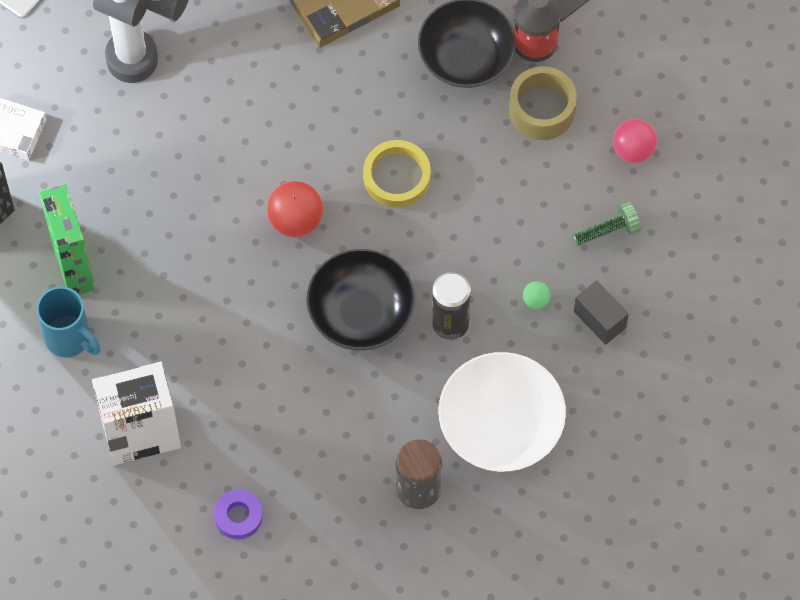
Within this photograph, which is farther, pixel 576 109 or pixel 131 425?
pixel 576 109

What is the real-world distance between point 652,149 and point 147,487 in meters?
0.887

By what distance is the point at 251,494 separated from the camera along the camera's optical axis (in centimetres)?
479.7

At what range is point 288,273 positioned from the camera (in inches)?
194.74

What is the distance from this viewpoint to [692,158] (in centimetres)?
501.4

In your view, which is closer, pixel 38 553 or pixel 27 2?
pixel 38 553

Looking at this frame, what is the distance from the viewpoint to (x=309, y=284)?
488.6 cm

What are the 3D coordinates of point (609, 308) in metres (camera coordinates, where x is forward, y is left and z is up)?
(4.864, -0.299, -0.012)

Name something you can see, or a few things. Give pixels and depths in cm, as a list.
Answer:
- can [451, 305]: 478.4 cm

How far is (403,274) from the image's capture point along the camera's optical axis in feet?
16.075

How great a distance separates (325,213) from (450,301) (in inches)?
11.71

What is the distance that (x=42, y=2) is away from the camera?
511.6cm

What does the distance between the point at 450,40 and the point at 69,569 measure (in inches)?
38.82

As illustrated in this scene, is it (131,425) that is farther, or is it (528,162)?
(528,162)

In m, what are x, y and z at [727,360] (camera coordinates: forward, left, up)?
(4.893, -0.471, -0.087)

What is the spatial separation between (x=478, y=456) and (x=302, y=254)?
40.7 cm

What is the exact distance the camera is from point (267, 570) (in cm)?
477.5

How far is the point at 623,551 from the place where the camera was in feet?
15.694
